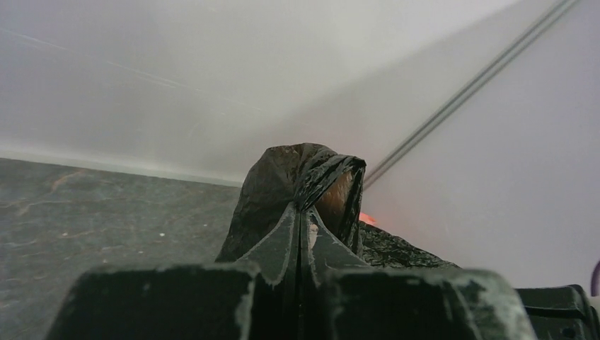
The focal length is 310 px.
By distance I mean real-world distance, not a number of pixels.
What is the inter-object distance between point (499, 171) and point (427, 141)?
225 mm

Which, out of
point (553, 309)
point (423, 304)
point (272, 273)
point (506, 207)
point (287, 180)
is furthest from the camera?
point (506, 207)

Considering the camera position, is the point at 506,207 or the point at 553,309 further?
the point at 506,207

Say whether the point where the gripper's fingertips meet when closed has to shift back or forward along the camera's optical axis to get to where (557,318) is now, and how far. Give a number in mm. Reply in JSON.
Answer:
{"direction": "forward", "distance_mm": 71}

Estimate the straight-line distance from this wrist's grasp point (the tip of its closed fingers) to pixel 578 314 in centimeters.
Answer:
22.4

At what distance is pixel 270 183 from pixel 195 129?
558 mm

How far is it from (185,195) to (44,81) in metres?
0.334

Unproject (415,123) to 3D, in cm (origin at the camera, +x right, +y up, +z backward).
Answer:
(33.6, 14.4, -92.6)

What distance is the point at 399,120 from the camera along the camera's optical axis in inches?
35.09

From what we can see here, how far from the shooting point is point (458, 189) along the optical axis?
2.772 feet

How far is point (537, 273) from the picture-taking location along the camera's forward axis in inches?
26.77

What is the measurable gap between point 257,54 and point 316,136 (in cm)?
30.0

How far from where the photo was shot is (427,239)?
891mm

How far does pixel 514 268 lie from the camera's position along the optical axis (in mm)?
716

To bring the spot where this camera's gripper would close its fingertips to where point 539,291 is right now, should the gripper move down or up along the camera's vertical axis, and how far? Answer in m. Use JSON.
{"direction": "down", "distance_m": 0.077}

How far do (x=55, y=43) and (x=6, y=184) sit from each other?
0.851 ft

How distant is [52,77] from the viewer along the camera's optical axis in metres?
0.492

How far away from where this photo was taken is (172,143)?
26.76 inches

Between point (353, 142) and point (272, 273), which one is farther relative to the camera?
point (353, 142)

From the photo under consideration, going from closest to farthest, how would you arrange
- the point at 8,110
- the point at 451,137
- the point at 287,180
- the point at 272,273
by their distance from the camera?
the point at 272,273
the point at 287,180
the point at 8,110
the point at 451,137

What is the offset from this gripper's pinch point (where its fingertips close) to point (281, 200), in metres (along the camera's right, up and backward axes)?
(-0.010, 0.003, -0.011)

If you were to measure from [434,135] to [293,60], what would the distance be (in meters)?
0.526

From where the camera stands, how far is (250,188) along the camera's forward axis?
182 mm

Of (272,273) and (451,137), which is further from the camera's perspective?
(451,137)

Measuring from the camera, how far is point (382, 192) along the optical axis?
1.038 m

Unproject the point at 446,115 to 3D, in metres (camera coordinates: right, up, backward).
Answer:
(0.416, 0.163, -0.897)

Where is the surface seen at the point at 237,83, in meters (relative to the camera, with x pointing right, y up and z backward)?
(-0.137, 0.176, -0.619)
